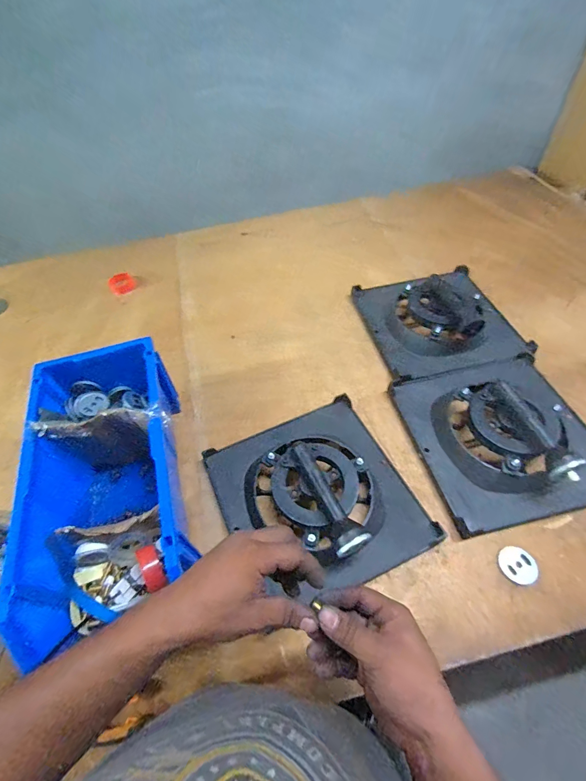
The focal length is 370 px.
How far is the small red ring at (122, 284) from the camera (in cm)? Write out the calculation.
Endpoints: (108, 284), (137, 284)
True size ~ 7.8 cm
Size in the image = 137 - 108 = 29 px
Depth = focal length * true size / size in the image = 370 * 7.8 / 29 = 99.5 cm
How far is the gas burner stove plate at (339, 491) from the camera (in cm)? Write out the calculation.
Endpoints: (227, 530), (383, 453)
True size ~ 27.2 cm
Size in the image = sqrt((383 - 227)**2 + (530 - 453)**2) = 174 px
Depth = focal length * true size / size in the image = 370 * 27.2 / 174 = 57.8 cm
